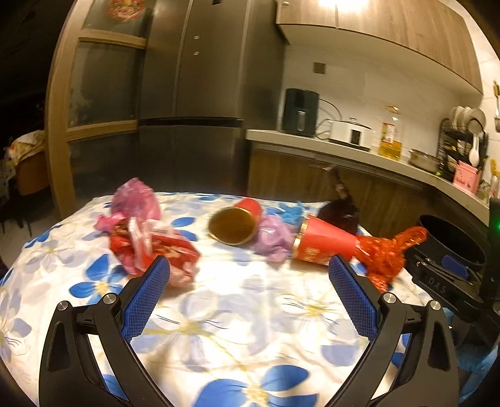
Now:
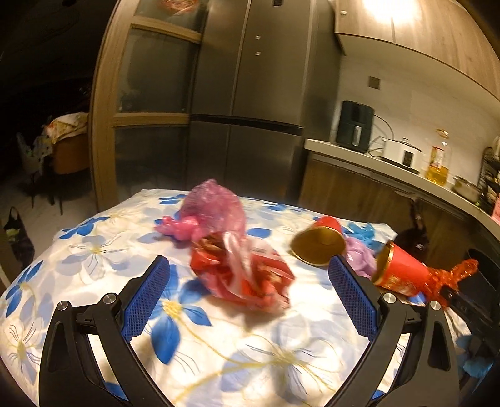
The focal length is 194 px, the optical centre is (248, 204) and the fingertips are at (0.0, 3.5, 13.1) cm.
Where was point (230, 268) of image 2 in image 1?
[134, 247]
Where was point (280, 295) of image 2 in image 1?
[179, 269]
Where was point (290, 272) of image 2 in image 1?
[195, 250]
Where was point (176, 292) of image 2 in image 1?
[106, 275]
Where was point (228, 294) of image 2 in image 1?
[138, 270]
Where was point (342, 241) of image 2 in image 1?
[253, 219]
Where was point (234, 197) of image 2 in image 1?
[149, 190]
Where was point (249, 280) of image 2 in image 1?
[149, 256]
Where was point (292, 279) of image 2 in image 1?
[197, 256]
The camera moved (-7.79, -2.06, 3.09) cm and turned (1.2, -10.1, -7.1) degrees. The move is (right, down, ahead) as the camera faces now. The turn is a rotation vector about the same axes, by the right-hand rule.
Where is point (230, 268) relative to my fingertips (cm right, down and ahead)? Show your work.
Same point in image 1: (134, 247)
Lens distortion: too large to triangulate
Estimated depth ~ 17.0 cm
Right of the camera ~ -1.7 cm
Down from the camera ~ 5.8 cm
Offset = (right, down, depth) - fingertips = (-1.7, 5.8, 17.0) - (0.0, 3.5, 13.1) = (-1.7, 2.3, 3.9) cm
Would closing now pinch that exact spot? no
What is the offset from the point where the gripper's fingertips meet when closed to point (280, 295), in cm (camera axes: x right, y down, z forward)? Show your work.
Same point in image 1: (179, 269)
Lens distortion: too large to triangulate
Estimated depth ~ 16.5 cm
Right of the camera ~ 3.0 cm
Down from the camera ~ 8.5 cm
Offset = (right, down, depth) - fingertips = (3.0, 8.5, 16.5) - (0.0, 3.5, 13.1) = (3.0, 5.0, 3.4) cm
Would closing now pinch that exact spot? no
